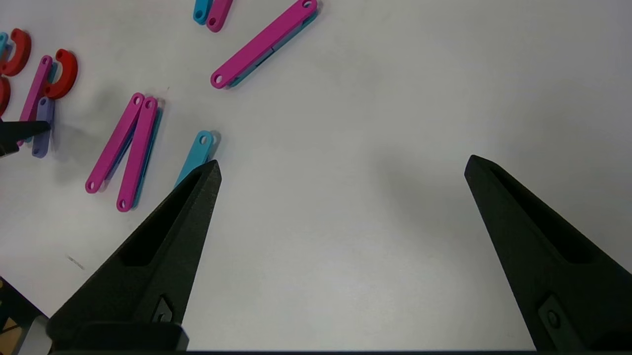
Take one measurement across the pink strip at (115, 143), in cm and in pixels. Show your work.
Actual size: about 13.2 cm
Endpoints: (89, 192), (142, 94)
Size in pixels = sqrt((142 - 89)^2 + (192 - 94)^2) = 111 px
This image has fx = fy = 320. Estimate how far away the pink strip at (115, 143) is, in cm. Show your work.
Distance from the camera = focal length * actual size / size in pixels = 320 * 13.2 / 111 = 38.1 cm
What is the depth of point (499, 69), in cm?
24.7
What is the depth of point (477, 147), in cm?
24.4
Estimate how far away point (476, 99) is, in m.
0.25
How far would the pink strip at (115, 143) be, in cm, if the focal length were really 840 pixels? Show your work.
Distance from the camera = focal length * actual size / size in pixels = 840 * 13.2 / 111 = 99.9 cm
